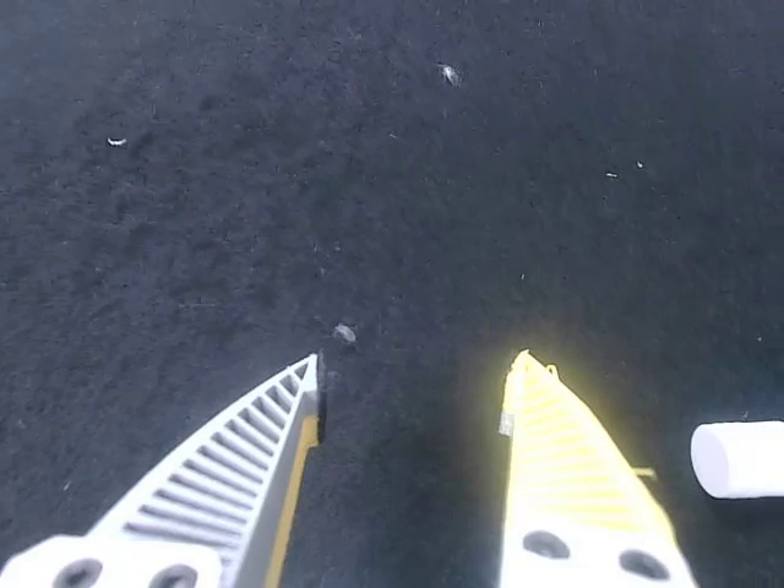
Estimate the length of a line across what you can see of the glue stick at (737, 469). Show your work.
Physical span: about 2.0 cm
Opposite edges: (736, 421), (738, 499)
Span in the image = sqrt((738 - 736)^2 + (499 - 421)^2) = 78 px
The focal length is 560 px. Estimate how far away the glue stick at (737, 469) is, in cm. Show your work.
Depth = focal length * physical span / span in the image = 560 * 2.0 / 78 = 14.4 cm
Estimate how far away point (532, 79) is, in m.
0.237
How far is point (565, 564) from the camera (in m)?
0.073
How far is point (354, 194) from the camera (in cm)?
21.0
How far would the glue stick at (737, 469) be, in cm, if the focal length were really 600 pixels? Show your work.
Depth = focal length * physical span / span in the image = 600 * 2.0 / 78 = 15.4 cm
